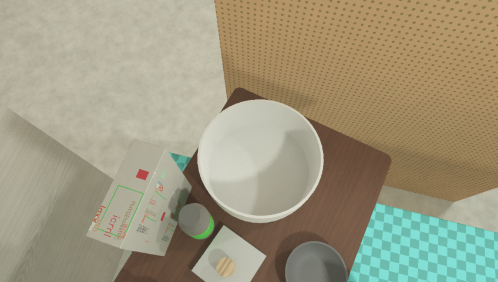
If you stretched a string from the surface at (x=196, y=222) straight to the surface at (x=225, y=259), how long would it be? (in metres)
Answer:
Around 0.100 metres
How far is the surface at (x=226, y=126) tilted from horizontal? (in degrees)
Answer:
Around 85°
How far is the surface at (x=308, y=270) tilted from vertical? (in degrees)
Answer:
Around 90°
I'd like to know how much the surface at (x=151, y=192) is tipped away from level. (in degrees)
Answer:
Around 90°
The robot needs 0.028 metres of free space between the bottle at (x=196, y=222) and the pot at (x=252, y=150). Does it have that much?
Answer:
No
